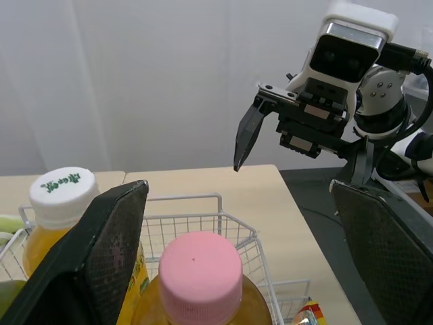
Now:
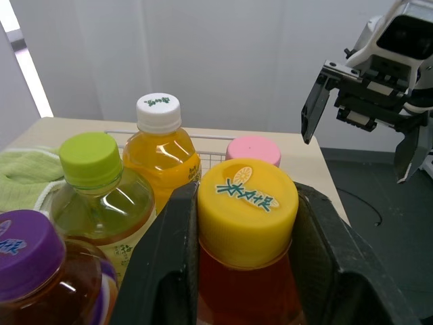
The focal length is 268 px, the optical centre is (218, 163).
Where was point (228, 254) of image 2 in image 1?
moved
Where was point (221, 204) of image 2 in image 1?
moved
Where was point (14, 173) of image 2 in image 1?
out of view
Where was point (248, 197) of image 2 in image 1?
moved
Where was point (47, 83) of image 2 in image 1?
out of view
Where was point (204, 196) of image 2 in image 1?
moved
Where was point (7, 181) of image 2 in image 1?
out of view
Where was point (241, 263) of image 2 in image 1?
out of view
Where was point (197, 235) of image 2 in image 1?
on the gripper
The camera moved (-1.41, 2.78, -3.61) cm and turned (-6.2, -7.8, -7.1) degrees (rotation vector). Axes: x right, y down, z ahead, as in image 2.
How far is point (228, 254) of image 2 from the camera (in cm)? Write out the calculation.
Match in image 1: it moved, so can't triangulate
Depth ≈ 7.8 cm
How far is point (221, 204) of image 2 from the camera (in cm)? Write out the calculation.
Match in image 1: it moved, so can't triangulate
Depth ≈ 7.7 cm
